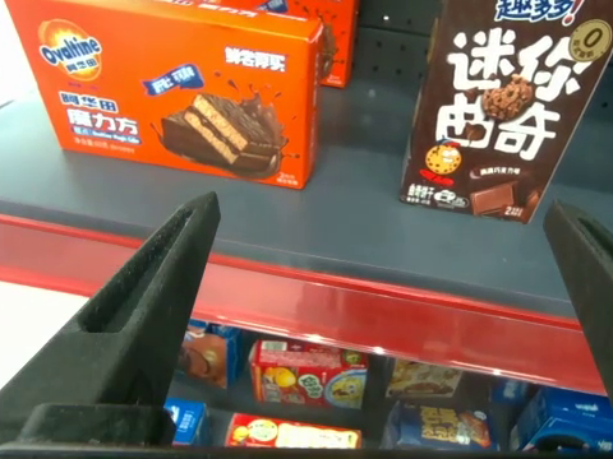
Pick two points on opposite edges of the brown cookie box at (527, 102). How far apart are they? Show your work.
Physical span: about 8.9 cm
Edges: (426, 79), (582, 115)
Apparent span = sqrt((582 - 426)^2 + (115 - 79)^2) = 160 px
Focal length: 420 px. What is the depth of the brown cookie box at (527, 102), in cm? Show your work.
Depth = focal length * physical span / apparent span = 420 * 8.9 / 160 = 23.4 cm
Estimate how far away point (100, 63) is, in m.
0.245
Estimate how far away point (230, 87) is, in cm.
23.8
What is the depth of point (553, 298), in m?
0.228
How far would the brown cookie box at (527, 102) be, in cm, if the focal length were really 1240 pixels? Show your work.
Depth = focal length * physical span / apparent span = 1240 * 8.9 / 160 = 69.0 cm
